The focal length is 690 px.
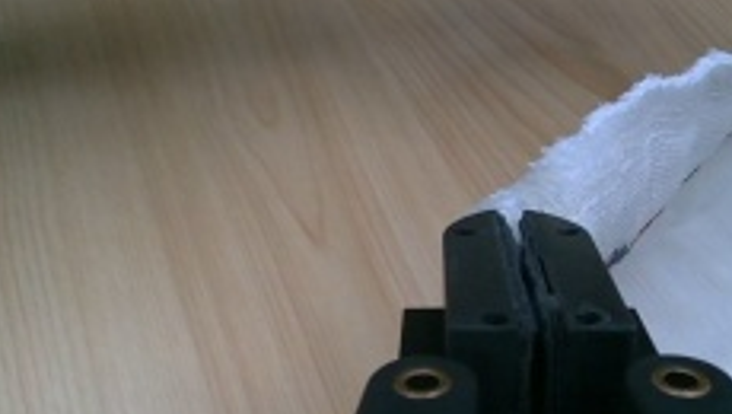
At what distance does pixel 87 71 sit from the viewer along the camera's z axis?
25.2 centimetres

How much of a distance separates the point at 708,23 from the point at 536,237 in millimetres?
224

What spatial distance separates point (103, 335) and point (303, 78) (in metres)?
0.11

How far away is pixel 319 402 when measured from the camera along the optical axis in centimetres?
18.2

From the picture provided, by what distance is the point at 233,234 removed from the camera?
213mm

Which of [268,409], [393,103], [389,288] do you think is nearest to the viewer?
[268,409]

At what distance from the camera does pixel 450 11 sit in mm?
273

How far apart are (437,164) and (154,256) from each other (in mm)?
92

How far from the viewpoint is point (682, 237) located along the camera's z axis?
20.9 cm

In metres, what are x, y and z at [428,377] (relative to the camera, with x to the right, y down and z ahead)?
(0.007, 0.018, 0.073)

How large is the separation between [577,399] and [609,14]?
0.24 m

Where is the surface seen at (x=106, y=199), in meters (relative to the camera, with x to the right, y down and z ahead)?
(-0.078, -0.002, 0.221)

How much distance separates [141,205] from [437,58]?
115mm

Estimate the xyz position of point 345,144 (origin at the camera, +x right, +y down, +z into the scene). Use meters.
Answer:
(-0.006, -0.021, 0.233)

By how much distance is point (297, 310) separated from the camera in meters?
0.20

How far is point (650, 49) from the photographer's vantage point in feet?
0.87

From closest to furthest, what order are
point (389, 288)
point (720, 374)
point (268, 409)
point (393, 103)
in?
point (720, 374), point (268, 409), point (389, 288), point (393, 103)

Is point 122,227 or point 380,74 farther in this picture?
point 380,74

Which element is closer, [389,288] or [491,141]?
[389,288]

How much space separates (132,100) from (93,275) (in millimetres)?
68

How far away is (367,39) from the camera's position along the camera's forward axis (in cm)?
26.3

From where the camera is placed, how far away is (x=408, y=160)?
23.0cm

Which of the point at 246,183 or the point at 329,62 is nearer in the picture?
the point at 246,183
